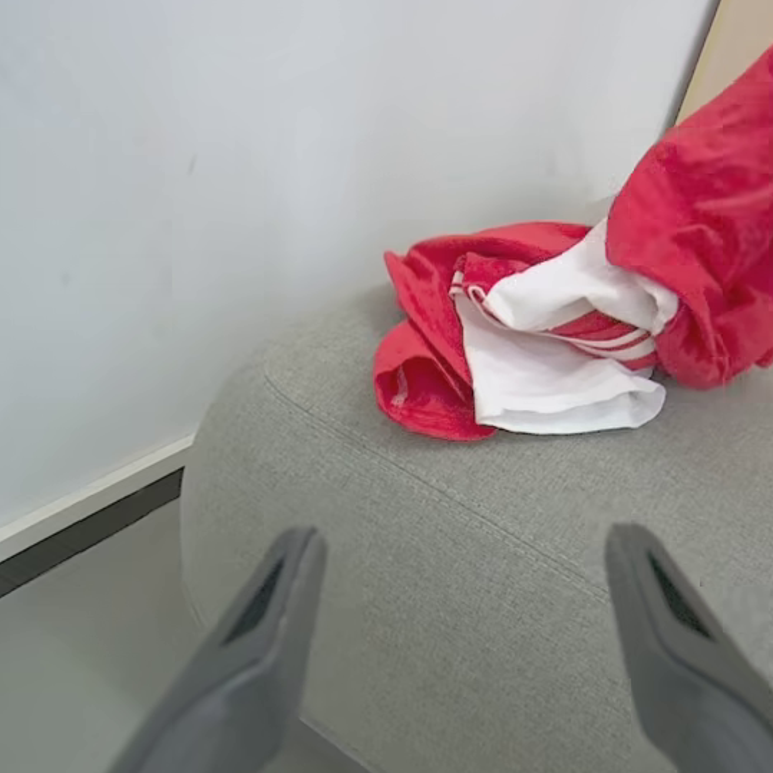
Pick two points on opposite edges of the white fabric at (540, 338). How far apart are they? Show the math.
Real size ~ 12.1 cm
Edge pixels: (466, 352), (675, 314)
Size in pixels = sqrt((675 - 466)**2 + (352 - 314)**2) = 212 px
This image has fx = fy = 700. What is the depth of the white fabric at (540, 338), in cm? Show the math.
Depth = focal length * real size / size in pixels = 700 * 12.1 / 212 = 40.0 cm
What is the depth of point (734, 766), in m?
0.070
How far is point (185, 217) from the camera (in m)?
0.614
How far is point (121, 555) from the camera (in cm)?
71.2
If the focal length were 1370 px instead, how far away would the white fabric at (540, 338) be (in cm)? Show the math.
Depth = focal length * real size / size in pixels = 1370 * 12.1 / 212 = 78.2 cm
